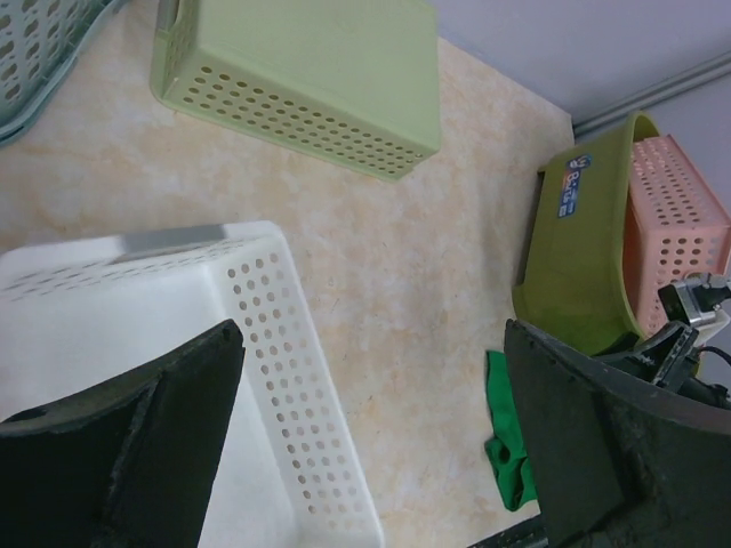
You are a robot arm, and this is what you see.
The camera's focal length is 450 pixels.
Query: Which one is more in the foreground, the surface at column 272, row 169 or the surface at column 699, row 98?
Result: The surface at column 272, row 169 sits closer.
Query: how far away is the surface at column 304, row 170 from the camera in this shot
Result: 474 millimeters from the camera.
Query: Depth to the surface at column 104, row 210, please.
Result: The depth is 349 millimeters.
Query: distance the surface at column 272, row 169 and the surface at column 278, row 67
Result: I get 104 millimeters.
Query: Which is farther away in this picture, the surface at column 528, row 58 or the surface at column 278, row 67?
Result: The surface at column 528, row 58 is further away.
